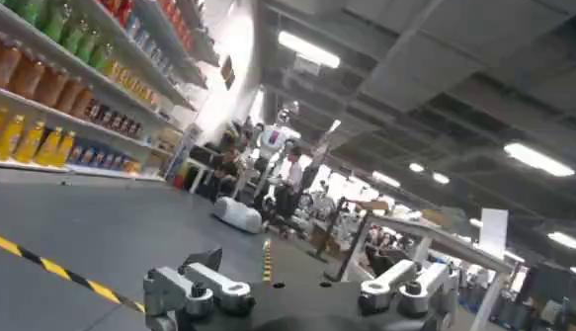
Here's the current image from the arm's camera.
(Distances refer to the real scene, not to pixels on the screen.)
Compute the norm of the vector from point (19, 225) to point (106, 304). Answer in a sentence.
Taking depth into account, point (19, 225) and point (106, 304) are 1.9 ft apart.

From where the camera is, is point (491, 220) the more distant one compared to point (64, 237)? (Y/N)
Y.

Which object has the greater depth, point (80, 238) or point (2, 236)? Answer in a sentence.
Between point (80, 238) and point (2, 236), the greater distance from the camera belongs to point (80, 238).

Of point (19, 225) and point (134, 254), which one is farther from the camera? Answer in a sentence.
In terms of distance to the camera, between point (134, 254) and point (19, 225) the larger belongs to point (134, 254).

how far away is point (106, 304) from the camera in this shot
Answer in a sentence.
The camera is separated from point (106, 304) by 3.3 ft.

